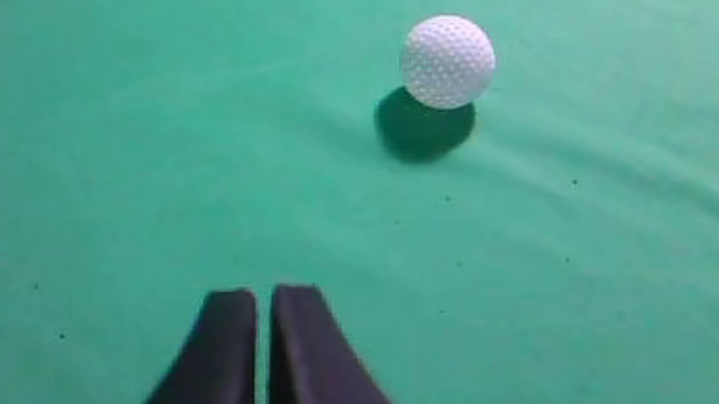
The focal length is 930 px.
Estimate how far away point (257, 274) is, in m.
0.343
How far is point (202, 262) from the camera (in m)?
0.346
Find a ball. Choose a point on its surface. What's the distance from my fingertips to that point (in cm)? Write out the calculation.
Where the fingertips would meet: at (267, 359), depth ≈ 12.0 cm
Ball: at (446, 52), depth ≈ 37.9 cm
Forward = object depth - fingertip depth = 37.9 - 12.0 = 25.9 cm
Right of the fingertips ≈ 7.7 cm
Down from the fingertips ≈ -5.7 cm
Straight-line distance = √(forward² + right² + down²) = √(25.9² + 7.7² + (-5.7)²) = 27.6 cm
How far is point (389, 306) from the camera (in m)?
0.332
